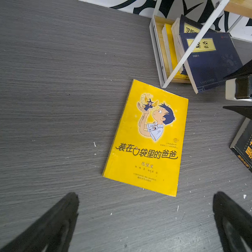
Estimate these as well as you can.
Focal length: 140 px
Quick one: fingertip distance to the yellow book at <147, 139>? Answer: I'd put it at 205 mm.
